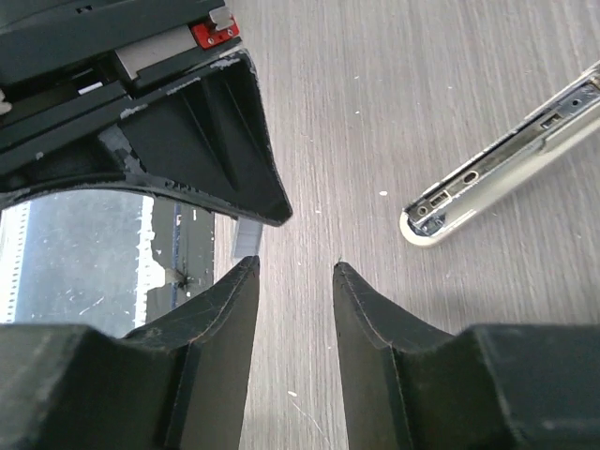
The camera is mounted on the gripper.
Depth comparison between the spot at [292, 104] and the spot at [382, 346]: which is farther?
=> the spot at [292, 104]
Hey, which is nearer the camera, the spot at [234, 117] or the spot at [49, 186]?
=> the spot at [49, 186]
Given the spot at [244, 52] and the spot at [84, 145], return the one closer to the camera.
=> the spot at [84, 145]
